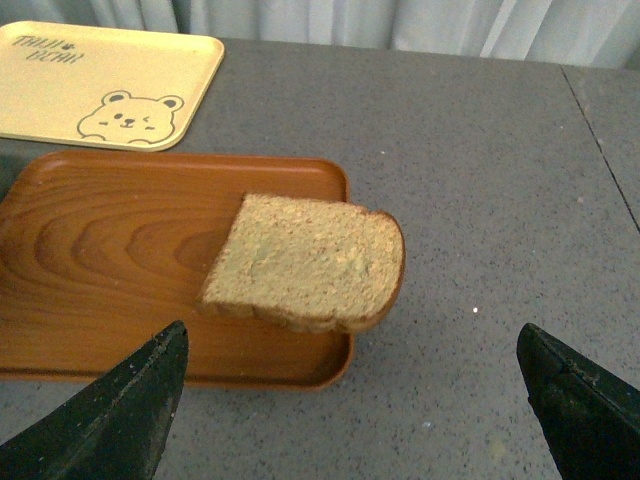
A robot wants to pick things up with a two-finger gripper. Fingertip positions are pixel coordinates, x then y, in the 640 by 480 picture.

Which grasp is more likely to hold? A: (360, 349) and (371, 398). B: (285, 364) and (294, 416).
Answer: B

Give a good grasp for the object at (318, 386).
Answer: [[276, 367], [290, 414]]

